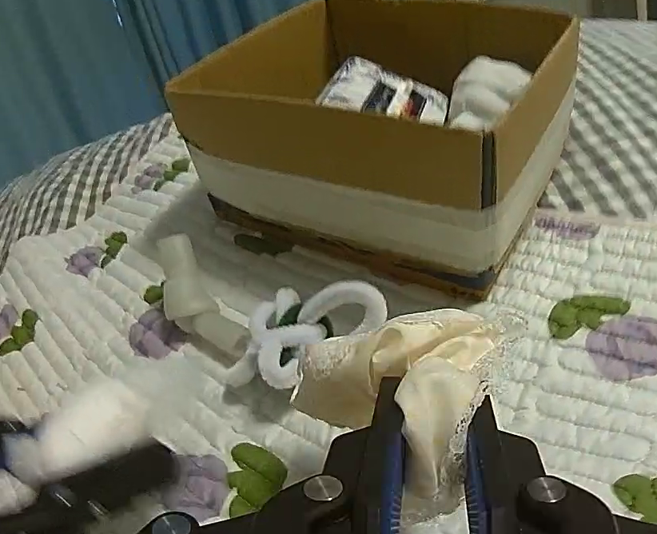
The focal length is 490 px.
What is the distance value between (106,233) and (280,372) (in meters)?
0.272

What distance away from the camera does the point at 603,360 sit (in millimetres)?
211

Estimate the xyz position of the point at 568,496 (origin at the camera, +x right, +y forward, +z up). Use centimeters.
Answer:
(3.6, 6.5, -3.7)

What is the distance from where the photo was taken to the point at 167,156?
475 mm

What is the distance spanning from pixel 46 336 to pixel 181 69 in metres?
2.050

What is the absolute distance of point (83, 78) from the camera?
1557mm

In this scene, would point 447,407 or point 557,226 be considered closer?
point 447,407

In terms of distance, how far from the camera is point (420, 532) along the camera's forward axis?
17.1 centimetres

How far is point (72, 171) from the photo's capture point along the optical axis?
53.2cm

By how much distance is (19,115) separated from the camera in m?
1.245

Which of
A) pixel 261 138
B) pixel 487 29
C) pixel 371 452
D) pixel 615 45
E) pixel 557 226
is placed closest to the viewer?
pixel 371 452

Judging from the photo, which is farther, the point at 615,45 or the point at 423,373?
the point at 615,45

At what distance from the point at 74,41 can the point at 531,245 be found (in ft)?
5.940

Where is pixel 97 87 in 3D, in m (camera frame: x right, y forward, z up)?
(-0.909, 1.655, 0.662)

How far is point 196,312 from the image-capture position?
11.16 inches

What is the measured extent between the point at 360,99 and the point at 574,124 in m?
0.186

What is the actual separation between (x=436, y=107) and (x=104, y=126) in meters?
1.695

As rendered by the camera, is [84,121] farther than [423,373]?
Yes

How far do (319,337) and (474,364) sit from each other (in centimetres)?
14.1

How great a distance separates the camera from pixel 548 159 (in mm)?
282

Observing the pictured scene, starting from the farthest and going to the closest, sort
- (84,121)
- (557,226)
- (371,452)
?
(84,121), (557,226), (371,452)

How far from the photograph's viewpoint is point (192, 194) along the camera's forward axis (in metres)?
0.402

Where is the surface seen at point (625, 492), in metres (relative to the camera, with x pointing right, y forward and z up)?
(0.113, 0.155, -0.092)
